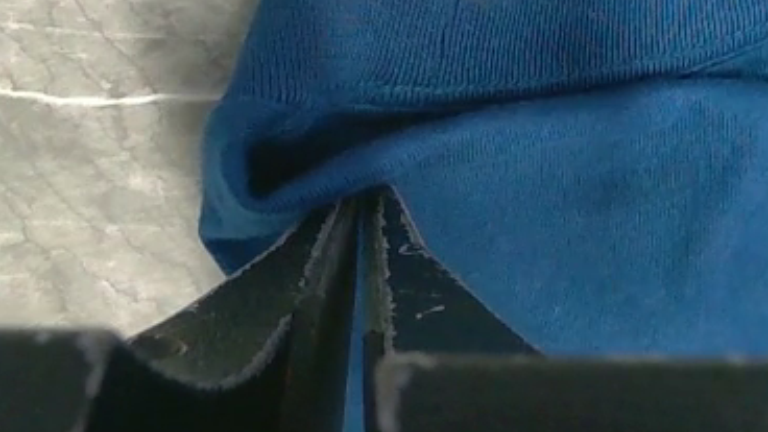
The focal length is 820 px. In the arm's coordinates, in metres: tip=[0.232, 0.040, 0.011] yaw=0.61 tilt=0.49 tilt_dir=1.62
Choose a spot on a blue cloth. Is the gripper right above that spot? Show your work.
Blue cloth: at (758, 138)
Spot straight below the gripper: (354, 188)
Error right in the picture ≈ 0.080 m
Error up in the picture ≈ 0.005 m
Picture right, in the arm's axes = (cos(yaw), sin(yaw)) = (cos(0.61), sin(0.61)) = (0.820, 0.573)
Picture up, in the arm's axes = (-sin(yaw), cos(yaw)) = (-0.573, 0.820)
Move = error right · picture right + error up · picture up = 0.080 · (0.820, 0.573) + 0.005 · (-0.573, 0.820) = (0.063, 0.050) m
Target = tip + move = (0.232, 0.040) + (0.063, 0.050) = (0.295, 0.090) m
Distance to move = √(0.063² + 0.050²) = 0.080 m
Lined up (within 0.02 m)? 0.080 ≥ 0.02, so no
